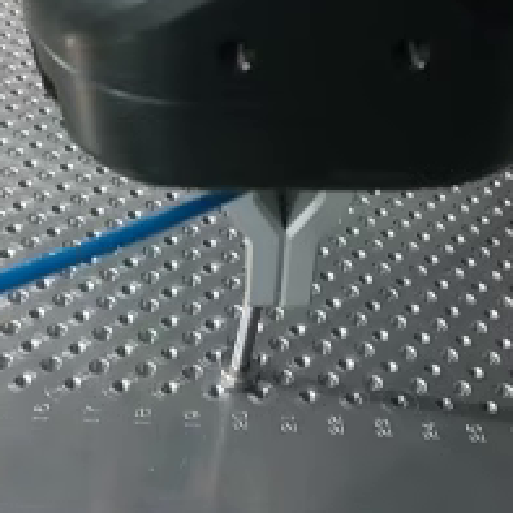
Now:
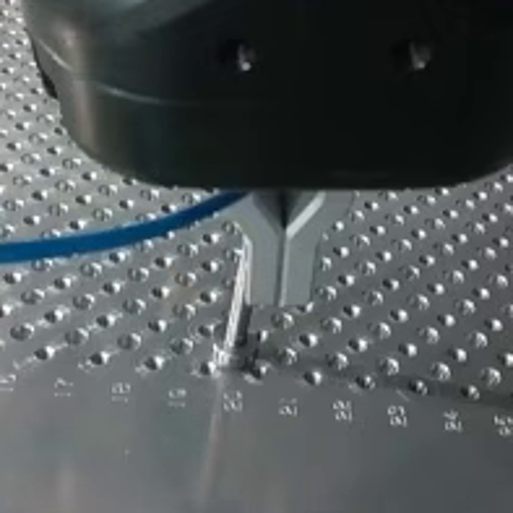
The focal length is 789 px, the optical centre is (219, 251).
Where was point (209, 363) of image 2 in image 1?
[217, 386]
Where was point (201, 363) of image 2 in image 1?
[211, 386]
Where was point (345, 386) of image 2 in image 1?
[336, 403]
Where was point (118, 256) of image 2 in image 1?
[129, 288]
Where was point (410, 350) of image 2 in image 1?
[391, 367]
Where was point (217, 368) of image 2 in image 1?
[224, 390]
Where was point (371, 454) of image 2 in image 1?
[361, 463]
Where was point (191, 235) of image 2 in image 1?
[193, 265]
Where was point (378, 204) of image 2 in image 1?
[359, 230]
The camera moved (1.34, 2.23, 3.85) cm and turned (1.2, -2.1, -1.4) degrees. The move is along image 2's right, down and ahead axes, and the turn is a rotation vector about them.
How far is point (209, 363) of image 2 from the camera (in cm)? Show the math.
In image 1: (217, 386)
Lens distortion: small
With the camera's turn undone = (217, 386) rotated by (-1.2, 2.1, 1.4) degrees = (242, 403)
Parallax in y = 403 - 363 = 40 px
Pixels from centre = 403 - 251 = 152 px
Depth = (focal length * move down - pixels from centre * move ahead) / parallax = (789 * 2.23 - 152 * 3.85) / 40 = (1759.47 - 585.2) / 40 = 1174.27 / 40 = 29.4 cm
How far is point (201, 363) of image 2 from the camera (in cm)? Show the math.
In image 1: (211, 386)
Lens distortion: small
With the camera's turn undone = (211, 386) rotated by (-1.2, 2.1, 1.4) degrees = (236, 403)
Parallax in y = 403 - 363 = 40 px
Pixels from centre = 403 - 251 = 152 px
Depth = (focal length * move down - pixels from centre * move ahead) / parallax = (789 * 2.23 - 152 * 3.85) / 40 = (1759.47 - 585.2) / 40 = 1174.27 / 40 = 29.4 cm
